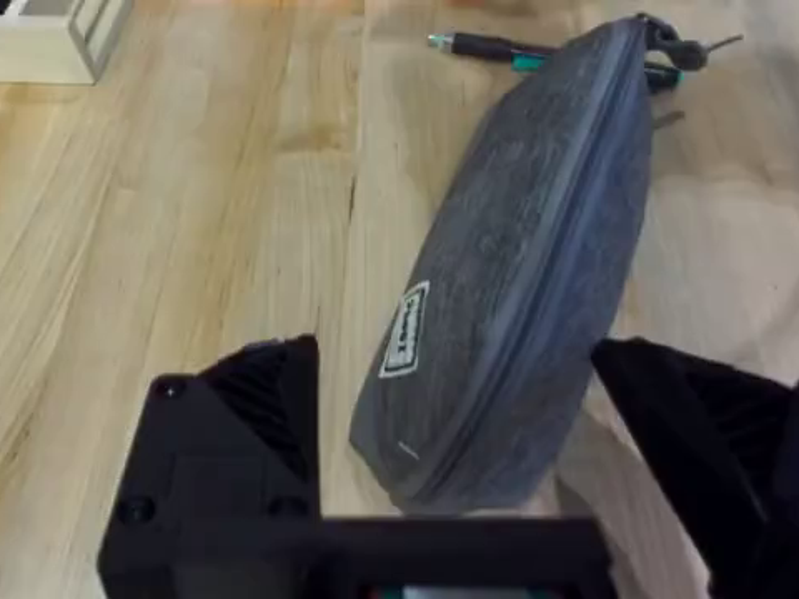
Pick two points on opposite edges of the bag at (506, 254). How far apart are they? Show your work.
True span ≈ 7.2 cm
Edge pixels: (434, 223), (618, 302)
Span in the image = √((618 - 434)² + (302 - 223)²) = 200 px
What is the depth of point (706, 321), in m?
0.271
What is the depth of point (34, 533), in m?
0.248
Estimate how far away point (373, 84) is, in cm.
36.2
